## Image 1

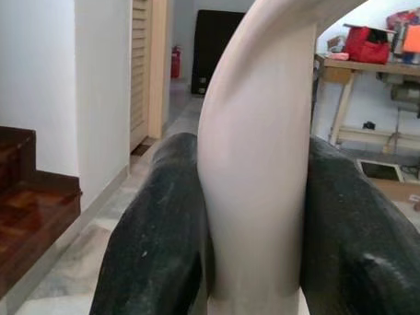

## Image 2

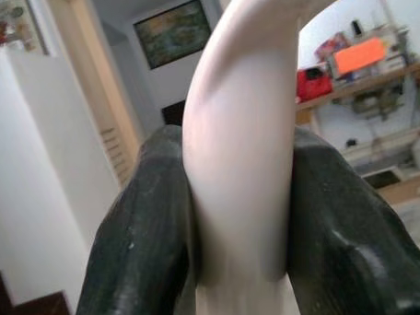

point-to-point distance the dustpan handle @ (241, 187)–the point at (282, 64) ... 22 mm.
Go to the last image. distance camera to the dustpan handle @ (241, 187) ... 67 mm.
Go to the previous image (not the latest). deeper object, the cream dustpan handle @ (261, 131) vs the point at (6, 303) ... The point at (6, 303).
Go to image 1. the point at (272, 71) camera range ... 61 mm.
